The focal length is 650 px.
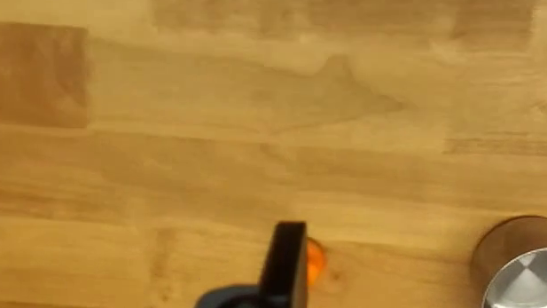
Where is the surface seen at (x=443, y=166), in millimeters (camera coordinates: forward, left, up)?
(482, -129, -9)

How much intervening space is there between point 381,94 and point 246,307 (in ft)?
1.235

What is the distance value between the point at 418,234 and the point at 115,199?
0.787 feet

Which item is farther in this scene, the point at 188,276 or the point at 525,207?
the point at 188,276

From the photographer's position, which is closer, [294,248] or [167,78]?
[294,248]

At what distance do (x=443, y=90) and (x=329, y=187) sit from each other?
114 mm

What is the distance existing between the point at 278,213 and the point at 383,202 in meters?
0.082

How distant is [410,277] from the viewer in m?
0.510

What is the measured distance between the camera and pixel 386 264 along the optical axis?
0.510 metres

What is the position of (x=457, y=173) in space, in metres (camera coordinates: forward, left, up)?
(0.482, -0.140, -0.015)

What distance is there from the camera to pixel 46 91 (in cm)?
51.6

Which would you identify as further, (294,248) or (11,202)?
(11,202)

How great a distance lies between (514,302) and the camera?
0.494m

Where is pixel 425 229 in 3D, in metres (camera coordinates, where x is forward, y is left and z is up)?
(0.498, -0.120, -0.059)

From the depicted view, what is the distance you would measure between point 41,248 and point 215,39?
0.747 ft

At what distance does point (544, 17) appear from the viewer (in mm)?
441

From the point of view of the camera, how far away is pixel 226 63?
487mm

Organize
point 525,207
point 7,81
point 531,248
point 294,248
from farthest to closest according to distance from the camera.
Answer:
point 7,81 → point 525,207 → point 531,248 → point 294,248

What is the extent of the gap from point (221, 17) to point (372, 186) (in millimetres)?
168

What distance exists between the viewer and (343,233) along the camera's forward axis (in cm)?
50.9

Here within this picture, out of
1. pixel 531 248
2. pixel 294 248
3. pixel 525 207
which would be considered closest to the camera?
pixel 294 248

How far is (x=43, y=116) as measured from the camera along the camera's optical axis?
1.712ft

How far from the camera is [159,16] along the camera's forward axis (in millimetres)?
486
